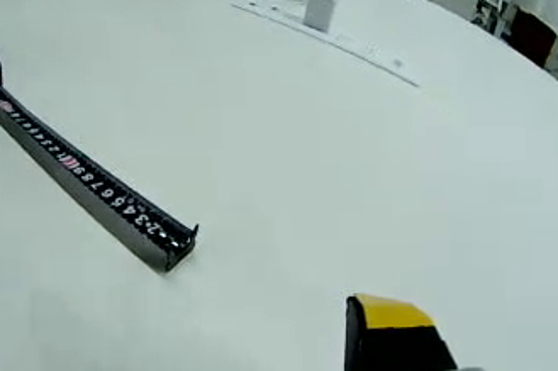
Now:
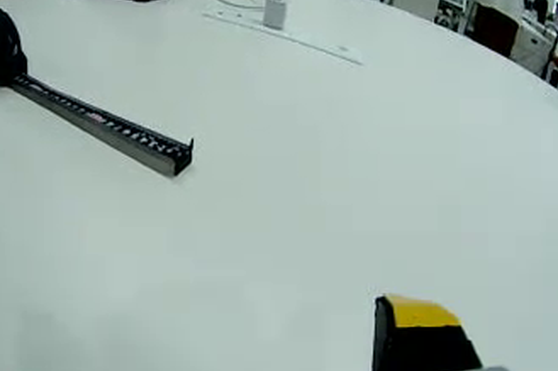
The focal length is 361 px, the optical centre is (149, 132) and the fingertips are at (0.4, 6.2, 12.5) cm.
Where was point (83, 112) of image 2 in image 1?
[57, 148]
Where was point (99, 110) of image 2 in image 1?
[76, 147]
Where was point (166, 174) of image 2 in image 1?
[157, 267]
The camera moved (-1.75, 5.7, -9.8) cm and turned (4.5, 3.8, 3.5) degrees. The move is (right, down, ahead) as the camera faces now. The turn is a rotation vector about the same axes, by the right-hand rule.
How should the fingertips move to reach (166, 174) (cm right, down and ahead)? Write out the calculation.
Same point in image 1: (157, 267)
Lens distortion: small
Corrected for the turn = (157, 267) rotated by (-4.5, -3.8, -3.5) degrees = (142, 300)
Parallax in y = 300 - 174 = 126 px
Pixels from centre = 300 - 132 = 168 px
Depth = (focal length × move down - pixels from centre × move ahead) / parallax = (361 × 5.7 - 168 × (-9.8)) / 126 = (2057.7 - (-1646.4)) / 126 = 3704.1 / 126 = 29.4 cm
Right of the camera = (x - centre x) × depth / focal length = (166 - 149) × 29.4 / 361 = 1.4 cm
Down from the camera = (y - centre y) × depth / focal length = (174 - 132) × 29.4 / 361 = 3.4 cm
From the fingertips = (right, down, depth) - fingertips = (1.4, 3.4, 29.4) - (0.4, 6.2, 12.5) = (1.0, -2.8, 16.9) cm
If I closed now, would that point be between the fingertips? no
